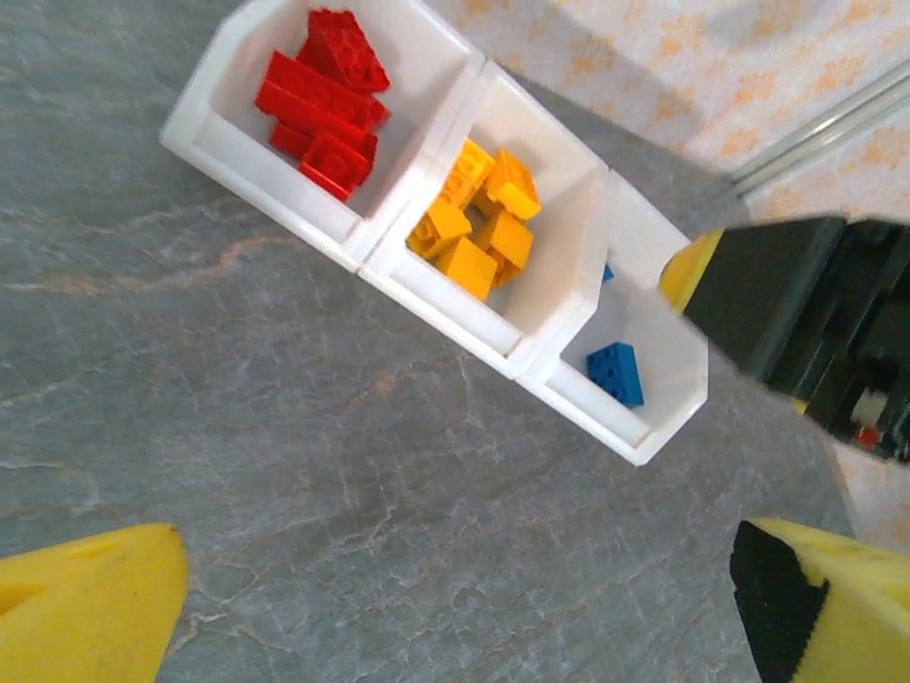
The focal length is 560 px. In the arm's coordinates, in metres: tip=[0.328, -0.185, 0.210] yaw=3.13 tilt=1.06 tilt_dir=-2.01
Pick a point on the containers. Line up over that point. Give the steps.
Containers: at (256, 178)
Going straight down, the gripper lands at: (188, 597)
Gap right in the image ≈ -0.013 m (as if seen from straight overhead; perspective puts the point's pixel right of the landing spot)
Gap up in the image ≈ 0.200 m
Image right, in the arm's axes = (cos(yaw), sin(yaw)) = (cos(3.13), sin(3.13)) = (-1.000, 0.012)
Image up, in the arm's axes = (-sin(yaw), cos(yaw)) = (-0.012, -1.000)
Move = gap right · image right + gap up · image up = -0.013 · (-1.000, 0.012) + 0.200 · (-0.012, -1.000) = (0.011, -0.200) m
Goal = tip + move = (0.328, -0.185) + (0.011, -0.200) = (0.339, -0.385) m
Length of the move = √(0.011² + (-0.200)²) = 0.200 m
Lined up before moving (within 0.02 m)? 0.200 ≥ 0.02, so no
